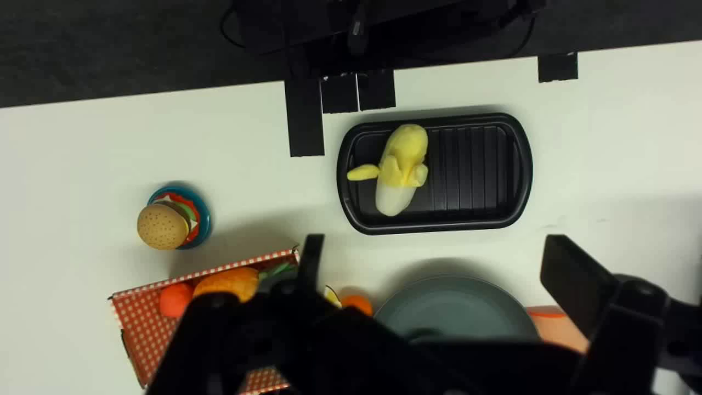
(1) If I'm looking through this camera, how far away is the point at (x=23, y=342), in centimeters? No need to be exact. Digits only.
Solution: 68
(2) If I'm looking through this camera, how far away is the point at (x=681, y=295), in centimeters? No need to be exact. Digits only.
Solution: 55
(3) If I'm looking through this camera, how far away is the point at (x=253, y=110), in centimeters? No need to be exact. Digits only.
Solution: 57
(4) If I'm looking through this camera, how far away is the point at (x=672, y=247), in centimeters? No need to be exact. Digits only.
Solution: 55
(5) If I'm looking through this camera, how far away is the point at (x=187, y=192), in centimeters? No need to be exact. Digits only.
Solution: 59
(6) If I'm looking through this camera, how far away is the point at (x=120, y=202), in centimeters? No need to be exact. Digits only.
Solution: 62
